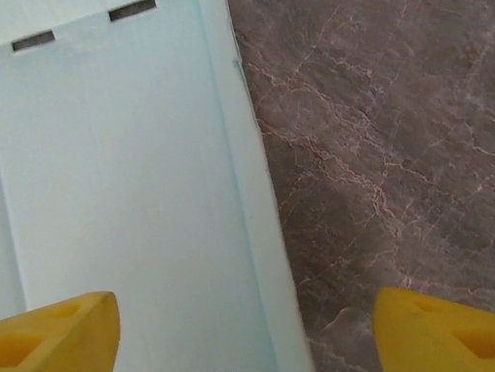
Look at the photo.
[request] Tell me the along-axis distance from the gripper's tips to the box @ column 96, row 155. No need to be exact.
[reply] 7cm
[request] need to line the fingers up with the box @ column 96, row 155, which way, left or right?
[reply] Left
